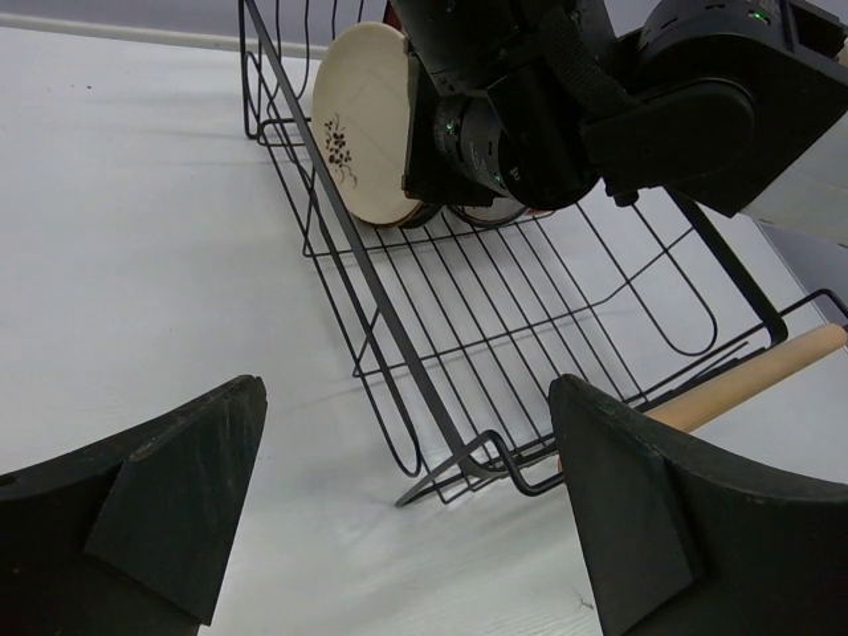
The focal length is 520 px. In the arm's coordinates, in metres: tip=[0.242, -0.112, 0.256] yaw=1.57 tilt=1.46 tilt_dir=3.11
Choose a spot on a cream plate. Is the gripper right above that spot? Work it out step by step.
Cream plate: at (361, 100)
Where the gripper would land: (303, 538)
Gap right in the picture ~ -0.007 m, after correcting for the viewing angle (in raw pixels, the point is right of the landing spot)
Gap up in the picture ~ 0.325 m
Picture right, in the arm's axes = (cos(yaw), sin(yaw)) = (cos(1.57), sin(1.57)) = (0.001, 1.000)
Picture up, in the arm's axes = (-sin(yaw), cos(yaw)) = (-1.000, 0.001)
Move = gap right * picture right + gap up * picture up = -0.007 * (0.001, 1.000) + 0.325 * (-1.000, 0.001) = (-0.325, -0.007) m
New position = tip + move = (0.242, -0.112) + (-0.325, -0.007) = (-0.083, -0.119) m
Distance to move = sqrt((-0.325)**2 + (-0.007)**2) = 0.325 m
Lined up (within 0.02 m)? 0.325 >= 0.02, so no
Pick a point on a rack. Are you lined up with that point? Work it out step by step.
Rack: at (460, 318)
Where the gripper would land: (303, 538)
Gap right in the picture ~ 0.120 m
Gap up in the picture ~ 0.201 m
Picture right, in the arm's axes = (cos(yaw), sin(yaw)) = (cos(1.57), sin(1.57)) = (0.001, 1.000)
Picture up, in the arm's axes = (-sin(yaw), cos(yaw)) = (-1.000, 0.001)
Move = gap right * picture right + gap up * picture up = 0.120 * (0.001, 1.000) + 0.201 * (-1.000, 0.001) = (-0.201, 0.120) m
New position = tip + move = (0.242, -0.112) + (-0.201, 0.120) = (0.041, 0.008) m
Distance to move = sqrt((-0.201)**2 + 0.120**2) = 0.234 m
Lined up (within 0.02 m)? 0.234 >= 0.02, so no
